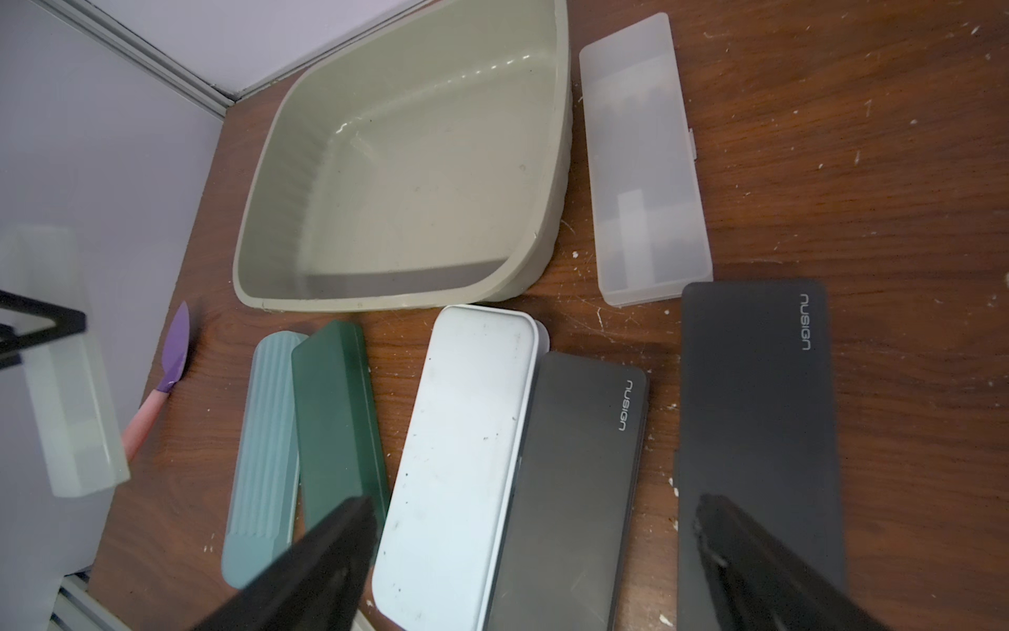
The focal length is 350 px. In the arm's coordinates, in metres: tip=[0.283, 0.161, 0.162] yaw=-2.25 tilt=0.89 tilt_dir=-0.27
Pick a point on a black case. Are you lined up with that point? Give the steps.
Black case: at (576, 476)
Where the gripper would land, going straight down: (612, 482)
Gap right in the image ≈ -0.021 m
Gap up in the image ≈ 0.002 m
Image right, in the arm's axes = (cos(yaw), sin(yaw)) = (cos(-2.25), sin(-2.25)) = (-0.628, -0.778)
Image up, in the arm's axes = (-sin(yaw), cos(yaw)) = (0.778, -0.628)
Move = gap right × image right + gap up × image up = -0.021 × (-0.628, -0.778) + 0.002 × (0.778, -0.628) = (0.015, 0.015) m
Target = tip + move = (0.283, 0.161) + (0.015, 0.015) = (0.298, 0.176) m
Distance to move = √(0.015² + 0.015²) = 0.021 m
Lined up (within 0.02 m)? 0.021 ≥ 0.02, so no
